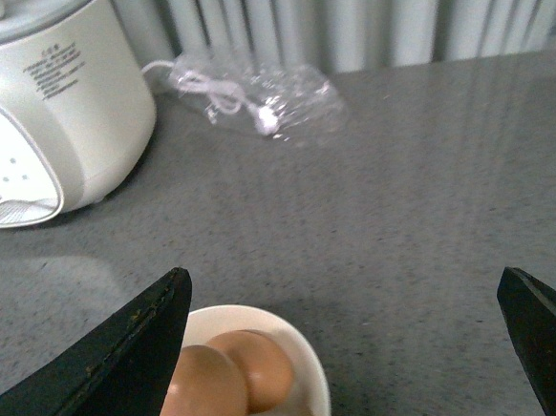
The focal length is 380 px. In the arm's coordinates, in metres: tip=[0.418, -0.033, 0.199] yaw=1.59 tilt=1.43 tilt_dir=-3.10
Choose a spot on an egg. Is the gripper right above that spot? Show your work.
Egg: at (206, 388)
Going straight down, the gripper lands: below the image
Error right in the image ≈ -0.059 m
Error up in the image ≈ 0.009 m
Image right, in the arm's axes = (cos(yaw), sin(yaw)) = (cos(1.59), sin(1.59)) = (-0.019, 1.000)
Image up, in the arm's axes = (-sin(yaw), cos(yaw)) = (-1.000, -0.019)
Move = error right · image right + error up · image up = -0.059 · (-0.019, 1.000) + 0.009 · (-1.000, -0.019) = (-0.008, -0.059) m
Target = tip + move = (0.418, -0.033) + (-0.008, -0.059) = (0.410, -0.092) m
Distance to move = √((-0.008)² + (-0.059)²) = 0.060 m
Lined up (within 0.02 m)? 0.060 ≥ 0.02, so no
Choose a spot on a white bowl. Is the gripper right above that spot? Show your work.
White bowl: at (211, 322)
Going straight down, the gripper lands: below the image
Error right in the image ≈ -0.076 m
Error up in the image ≈ 0.060 m
Image right, in the arm's axes = (cos(yaw), sin(yaw)) = (cos(1.59), sin(1.59)) = (-0.019, 1.000)
Image up, in the arm's axes = (-sin(yaw), cos(yaw)) = (-1.000, -0.019)
Move = error right · image right + error up · image up = -0.076 · (-0.019, 1.000) + 0.060 · (-1.000, -0.019) = (-0.059, -0.077) m
Target = tip + move = (0.418, -0.033) + (-0.059, -0.077) = (0.359, -0.110) m
Distance to move = √((-0.059)² + (-0.077)²) = 0.097 m
Lined up (within 0.02 m)? 0.097 ≥ 0.02, so no
